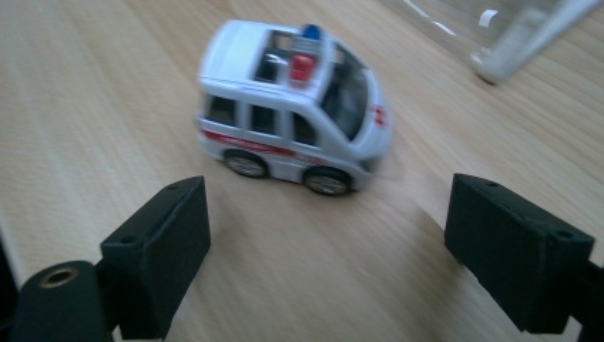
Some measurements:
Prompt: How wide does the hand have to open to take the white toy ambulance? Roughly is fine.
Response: 61 mm.

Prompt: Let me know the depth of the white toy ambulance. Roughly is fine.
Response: 83 mm.

